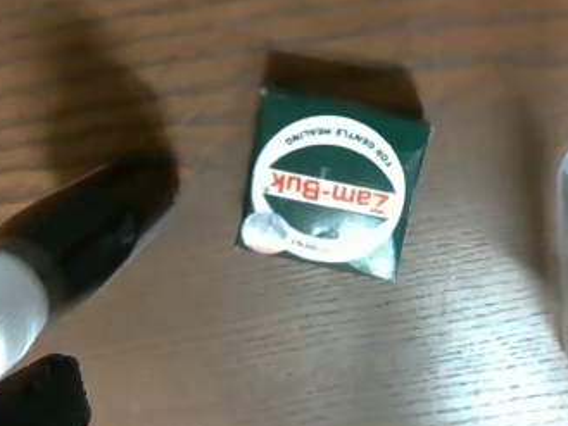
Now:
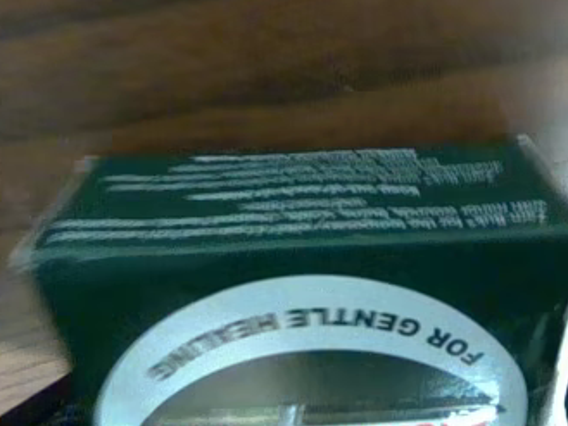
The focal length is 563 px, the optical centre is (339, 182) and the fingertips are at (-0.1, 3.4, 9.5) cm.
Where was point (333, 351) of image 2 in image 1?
[345, 148]
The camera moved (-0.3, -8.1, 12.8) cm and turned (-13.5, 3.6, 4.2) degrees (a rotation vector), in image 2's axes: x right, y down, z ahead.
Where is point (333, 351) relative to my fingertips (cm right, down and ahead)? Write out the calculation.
Same point in image 1: (345, 148)
Lens distortion: small
Corrected for the turn = (345, 148) rotated by (13.5, -3.6, -4.2) degrees = (301, 11)
Disparity in y = 11 - 351 = -340 px
Pixels from centre = 11 - 182 = -171 px
Depth = (focal length * move down - pixels from centre * move ahead) / disparity = (563 * (-8.1) - (-171) * 12.8) / (-340) = (-4560.3 - (-2188.8)) / (-340) = -2371.5 / (-340) = 7.0 cm
Right of the camera = (x - centre x) * depth / focal length = (333 - 339) * 7.0 / 563 = -0.1 cm
Down from the camera = (y - centre y) * depth / focal length = (351 - 182) * 7.0 / 563 = 2.1 cm
Offset = (right, down, depth) - fingertips = (-0.1, 2.1, 7.0) - (-0.1, 3.4, 9.5) = (0.0, -1.3, -2.5) cm
Is that point where the fingertips would close? no
